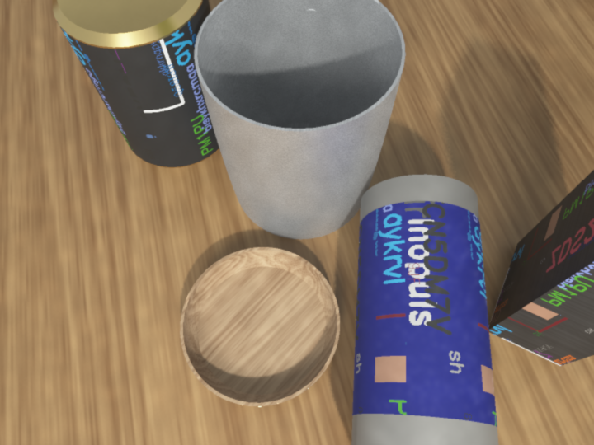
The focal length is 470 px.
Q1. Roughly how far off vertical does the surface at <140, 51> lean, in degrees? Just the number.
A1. 0

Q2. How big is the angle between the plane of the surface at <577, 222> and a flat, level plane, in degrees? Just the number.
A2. 90

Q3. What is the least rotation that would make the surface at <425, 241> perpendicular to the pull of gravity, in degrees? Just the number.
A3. 8

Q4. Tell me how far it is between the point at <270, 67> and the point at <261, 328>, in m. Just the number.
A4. 0.149

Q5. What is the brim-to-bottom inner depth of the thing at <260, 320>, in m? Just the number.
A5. 0.013

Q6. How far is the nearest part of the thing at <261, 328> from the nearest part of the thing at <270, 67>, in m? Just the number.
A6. 0.013

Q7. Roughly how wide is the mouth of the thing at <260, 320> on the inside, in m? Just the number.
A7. 0.082

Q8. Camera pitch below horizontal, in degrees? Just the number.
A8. 64

